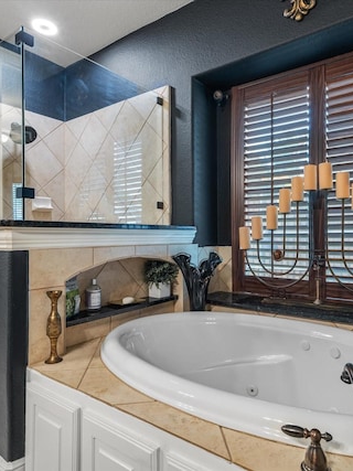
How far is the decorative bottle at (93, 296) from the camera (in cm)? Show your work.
Endpoints: (93, 278), (93, 310)
Physical span: about 17.8 cm
Apparent span = 310 - 278 = 32 px
Focal length: about 330 px
Depth = focal length * physical span / apparent span = 330 * 17.8 / 32 = 183.6 cm
